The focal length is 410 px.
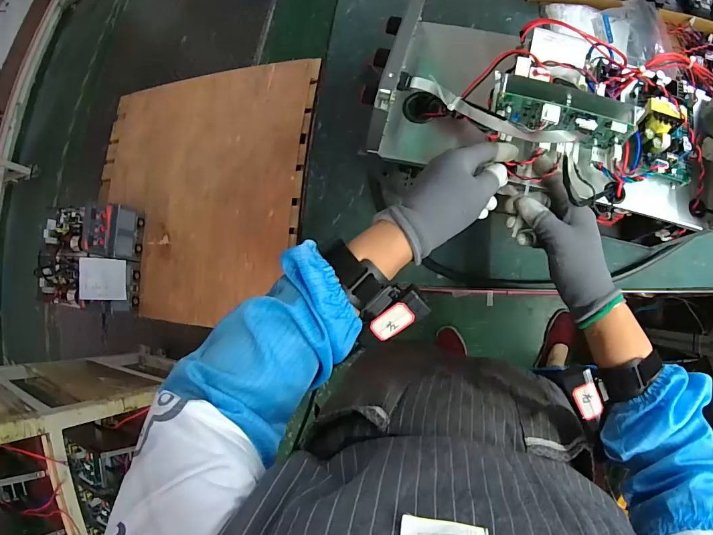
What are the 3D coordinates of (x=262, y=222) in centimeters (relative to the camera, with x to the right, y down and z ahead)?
(-31.6, -14.5, 133.2)

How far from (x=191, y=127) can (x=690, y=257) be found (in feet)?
5.247

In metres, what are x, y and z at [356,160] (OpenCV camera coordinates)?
(-0.003, -0.176, 0.667)

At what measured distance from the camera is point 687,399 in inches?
10.59

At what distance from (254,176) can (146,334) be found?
78.6cm

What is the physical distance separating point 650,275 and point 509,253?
9.06 inches

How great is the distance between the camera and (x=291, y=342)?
316mm

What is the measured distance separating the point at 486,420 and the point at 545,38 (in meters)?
0.408

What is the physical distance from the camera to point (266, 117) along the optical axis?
53.81 inches

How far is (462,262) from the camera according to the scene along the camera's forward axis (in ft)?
1.942

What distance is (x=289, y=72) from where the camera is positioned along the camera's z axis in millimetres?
1351

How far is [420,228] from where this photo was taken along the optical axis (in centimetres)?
33.6

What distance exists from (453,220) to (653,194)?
0.254 m

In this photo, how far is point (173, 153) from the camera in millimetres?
1447

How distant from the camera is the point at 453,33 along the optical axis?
0.461 metres

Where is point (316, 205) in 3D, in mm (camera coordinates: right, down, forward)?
(-66, -99, 662)

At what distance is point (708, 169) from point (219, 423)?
1.916ft

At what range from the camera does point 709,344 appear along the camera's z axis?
0.551 m
